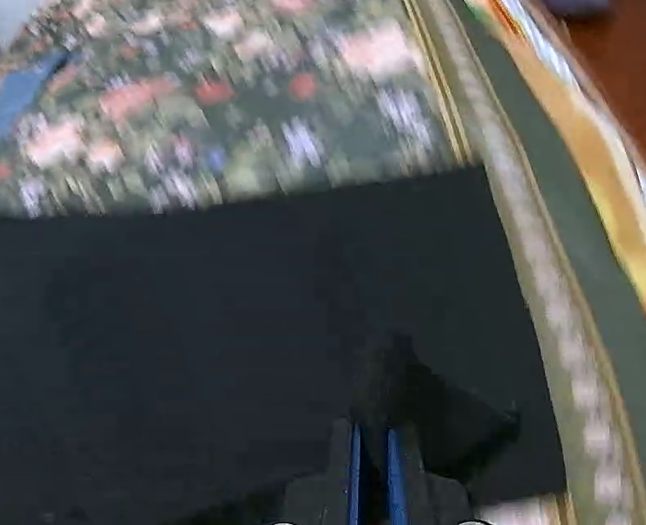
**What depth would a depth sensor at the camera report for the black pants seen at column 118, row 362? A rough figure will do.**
0.21 m

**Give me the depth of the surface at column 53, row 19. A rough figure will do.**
0.67 m

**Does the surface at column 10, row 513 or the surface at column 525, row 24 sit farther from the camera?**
the surface at column 525, row 24

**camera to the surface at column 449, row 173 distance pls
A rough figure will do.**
0.26 m

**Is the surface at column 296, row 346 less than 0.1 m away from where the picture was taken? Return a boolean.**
false

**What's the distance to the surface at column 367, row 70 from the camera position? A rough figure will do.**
0.32 m

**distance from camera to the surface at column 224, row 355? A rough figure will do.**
0.21 m

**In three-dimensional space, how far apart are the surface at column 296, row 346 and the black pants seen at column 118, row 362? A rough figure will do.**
0.08 m

